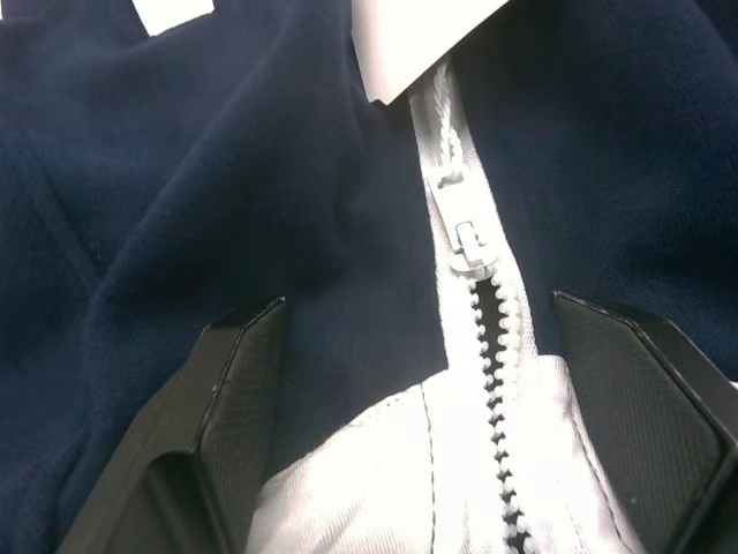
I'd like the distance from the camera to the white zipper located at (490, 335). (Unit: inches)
3.9in.
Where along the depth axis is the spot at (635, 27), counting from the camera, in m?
0.087m.
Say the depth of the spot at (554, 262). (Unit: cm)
10.3cm.
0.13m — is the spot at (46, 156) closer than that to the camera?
Yes.
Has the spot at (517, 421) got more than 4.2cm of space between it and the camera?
Yes.
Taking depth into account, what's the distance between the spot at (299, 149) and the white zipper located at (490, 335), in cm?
5.9cm.
